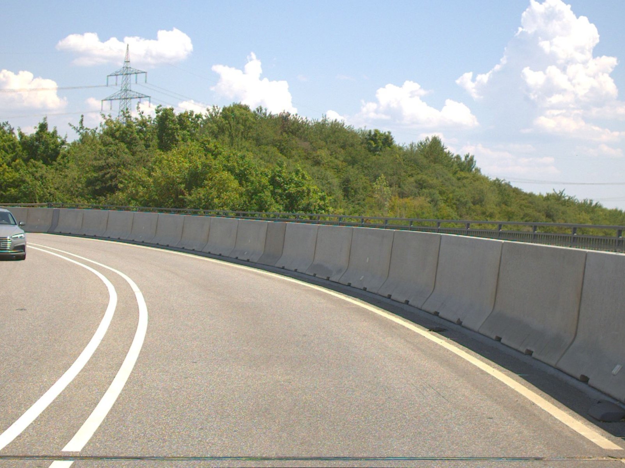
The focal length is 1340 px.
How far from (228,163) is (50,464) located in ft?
188

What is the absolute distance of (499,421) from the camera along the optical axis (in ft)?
33.6

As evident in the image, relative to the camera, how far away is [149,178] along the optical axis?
69.6m

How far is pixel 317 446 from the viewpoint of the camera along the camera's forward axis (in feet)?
29.5

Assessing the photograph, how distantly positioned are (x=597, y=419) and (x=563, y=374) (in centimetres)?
223

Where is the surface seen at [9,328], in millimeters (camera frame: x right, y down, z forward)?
(-3828, 1194, 16863)

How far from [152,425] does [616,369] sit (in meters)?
4.06

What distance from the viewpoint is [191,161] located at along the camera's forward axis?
6494 centimetres

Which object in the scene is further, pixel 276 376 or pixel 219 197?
pixel 219 197

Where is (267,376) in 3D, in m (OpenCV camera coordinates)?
(-0.42, 1.33, 12.58)

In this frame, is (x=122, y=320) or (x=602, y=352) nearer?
(x=602, y=352)

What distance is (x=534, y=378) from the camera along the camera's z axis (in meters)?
12.8

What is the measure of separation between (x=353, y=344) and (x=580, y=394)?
14.5ft

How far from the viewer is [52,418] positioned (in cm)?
996

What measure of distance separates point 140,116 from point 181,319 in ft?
190

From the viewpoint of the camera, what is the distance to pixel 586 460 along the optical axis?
8.53 m

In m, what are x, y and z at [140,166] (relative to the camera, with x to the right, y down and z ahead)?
(-9.29, -3.64, 72.25)

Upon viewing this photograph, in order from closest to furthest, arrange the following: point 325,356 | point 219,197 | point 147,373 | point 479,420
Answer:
point 479,420 < point 147,373 < point 325,356 < point 219,197

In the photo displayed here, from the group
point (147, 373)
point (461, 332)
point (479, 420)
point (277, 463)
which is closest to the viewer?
point (277, 463)

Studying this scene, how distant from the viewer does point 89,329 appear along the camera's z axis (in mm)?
16890

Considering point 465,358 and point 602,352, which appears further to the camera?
point 465,358

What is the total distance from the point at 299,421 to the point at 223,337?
621 cm

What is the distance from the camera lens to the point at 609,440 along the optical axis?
9.31 meters
